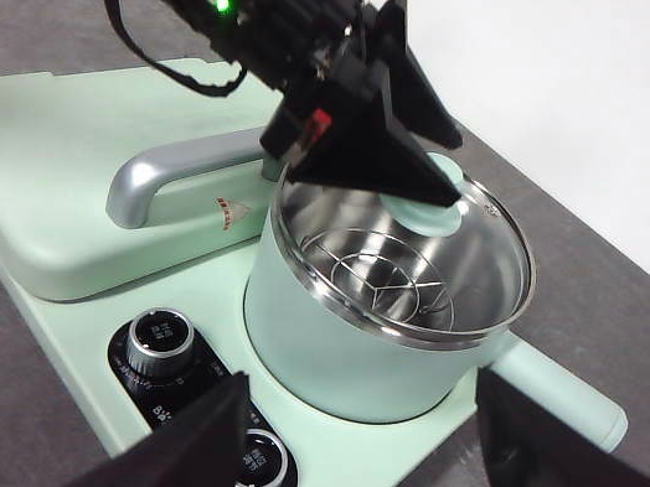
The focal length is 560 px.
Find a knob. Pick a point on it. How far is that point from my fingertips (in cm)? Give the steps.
Where the fingertips would meet: at (366, 388), depth ≈ 12.3 cm
Knob: at (160, 337), depth ≈ 29.5 cm
Forward = object depth - fingertip depth = 29.5 - 12.3 = 17.2 cm
Right of the fingertips ≈ -10.7 cm
Down from the fingertips ≈ 1.4 cm
Distance = sqrt(forward^2 + right^2 + down^2) = sqrt(17.2^2 + (-10.7)^2 + 1.4^2) = 20.3 cm
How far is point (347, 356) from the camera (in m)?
0.283
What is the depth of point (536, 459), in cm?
8.8
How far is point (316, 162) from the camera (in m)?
0.270
